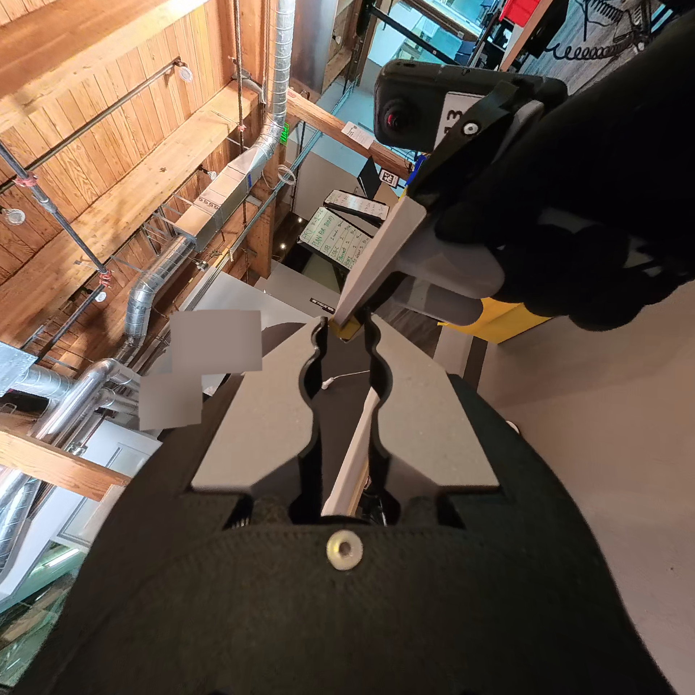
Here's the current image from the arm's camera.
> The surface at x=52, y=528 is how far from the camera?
294.4 centimetres.
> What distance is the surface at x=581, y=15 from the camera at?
296.8 centimetres.
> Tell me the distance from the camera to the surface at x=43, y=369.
222.3 centimetres.
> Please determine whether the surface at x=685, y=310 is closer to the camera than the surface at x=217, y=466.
No.
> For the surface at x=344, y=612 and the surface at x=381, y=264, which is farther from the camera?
The surface at x=381, y=264.
